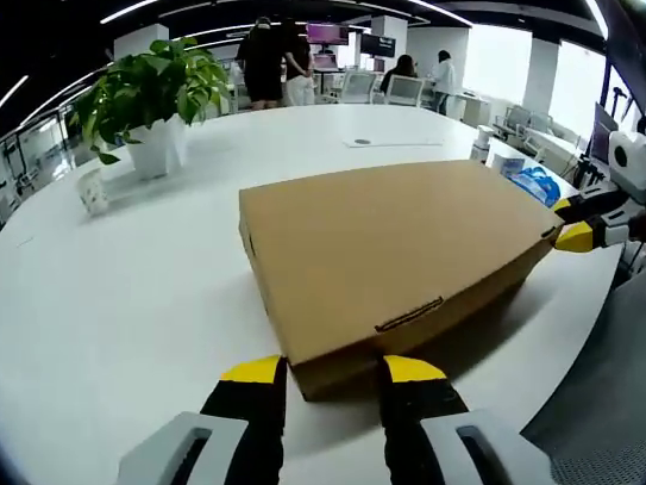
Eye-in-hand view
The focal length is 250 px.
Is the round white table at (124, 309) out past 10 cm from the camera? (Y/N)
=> Y
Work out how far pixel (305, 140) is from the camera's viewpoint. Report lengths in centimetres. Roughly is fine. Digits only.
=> 60
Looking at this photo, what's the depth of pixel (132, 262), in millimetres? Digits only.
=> 265
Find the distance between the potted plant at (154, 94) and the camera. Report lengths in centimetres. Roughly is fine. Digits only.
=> 32
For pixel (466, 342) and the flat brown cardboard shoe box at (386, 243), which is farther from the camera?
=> pixel (466, 342)
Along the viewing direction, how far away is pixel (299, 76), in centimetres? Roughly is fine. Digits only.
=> 231
